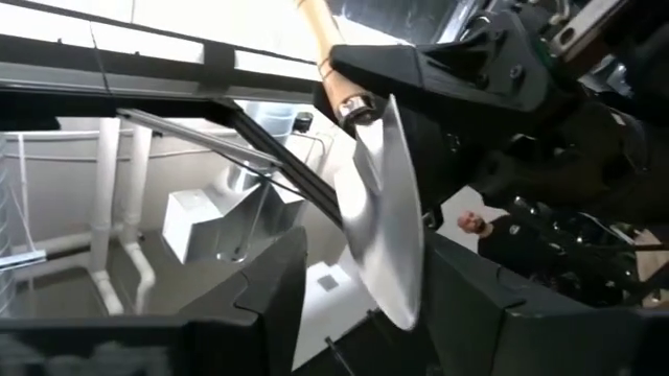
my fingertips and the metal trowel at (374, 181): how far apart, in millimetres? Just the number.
22
